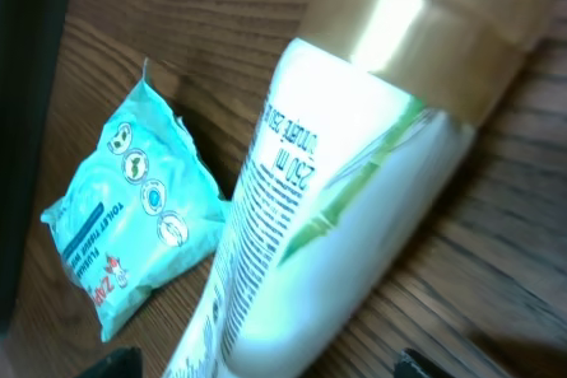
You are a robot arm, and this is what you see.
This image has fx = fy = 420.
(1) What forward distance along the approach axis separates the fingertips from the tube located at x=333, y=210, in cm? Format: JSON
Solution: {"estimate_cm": 1.1}
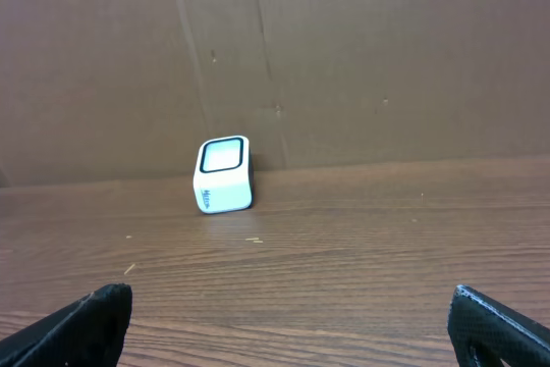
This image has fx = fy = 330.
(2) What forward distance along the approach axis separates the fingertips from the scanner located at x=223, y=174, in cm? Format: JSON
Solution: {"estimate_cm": 40.8}
